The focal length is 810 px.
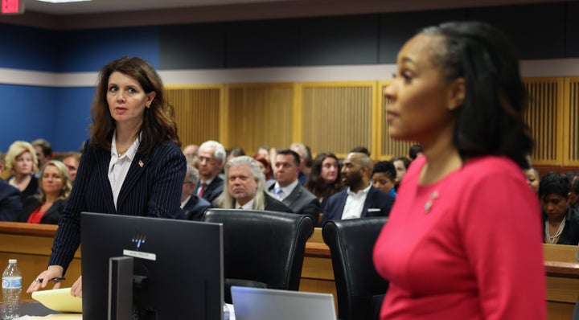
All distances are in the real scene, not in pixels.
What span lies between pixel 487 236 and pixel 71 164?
24.4 ft

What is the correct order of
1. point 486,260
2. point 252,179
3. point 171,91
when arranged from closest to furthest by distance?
point 486,260 < point 252,179 < point 171,91

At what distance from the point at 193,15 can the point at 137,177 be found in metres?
10.2

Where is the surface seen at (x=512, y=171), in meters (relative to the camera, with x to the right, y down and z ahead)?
(0.38, 0.02, 1.39)

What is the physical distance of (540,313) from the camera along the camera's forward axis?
1384 mm

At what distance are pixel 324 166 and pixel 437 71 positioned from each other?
286 inches

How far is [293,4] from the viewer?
39.4 feet

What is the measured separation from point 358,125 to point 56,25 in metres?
5.88

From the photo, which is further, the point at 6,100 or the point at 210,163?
the point at 6,100

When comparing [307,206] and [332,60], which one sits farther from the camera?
[332,60]

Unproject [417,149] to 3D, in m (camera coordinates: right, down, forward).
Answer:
(1.44, -0.12, 9.05)

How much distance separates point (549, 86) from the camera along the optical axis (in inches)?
418

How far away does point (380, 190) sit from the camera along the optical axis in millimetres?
7066

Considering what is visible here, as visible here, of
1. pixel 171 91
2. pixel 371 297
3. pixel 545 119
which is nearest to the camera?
pixel 371 297

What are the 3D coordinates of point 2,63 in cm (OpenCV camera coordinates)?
(-470, -158, 1321)

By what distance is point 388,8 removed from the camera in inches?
451

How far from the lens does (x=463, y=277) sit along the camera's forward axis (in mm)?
1423

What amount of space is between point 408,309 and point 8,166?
7911 mm

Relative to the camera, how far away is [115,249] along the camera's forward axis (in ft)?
7.09

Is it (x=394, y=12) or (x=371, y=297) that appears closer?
(x=371, y=297)

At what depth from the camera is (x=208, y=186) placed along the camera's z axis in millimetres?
8258

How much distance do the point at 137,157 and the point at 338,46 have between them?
912cm

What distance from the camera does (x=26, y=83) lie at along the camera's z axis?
537 inches
